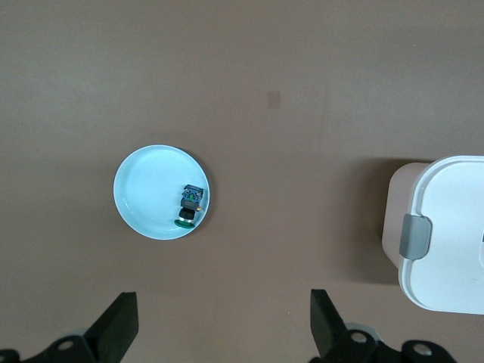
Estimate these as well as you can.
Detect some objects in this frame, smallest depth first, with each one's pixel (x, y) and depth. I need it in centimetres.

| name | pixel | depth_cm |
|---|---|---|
| white plastic storage box | [433, 229] | 40.8 |
| small toy figure | [192, 195] | 54.7 |
| light blue plate | [149, 184] | 57.0 |

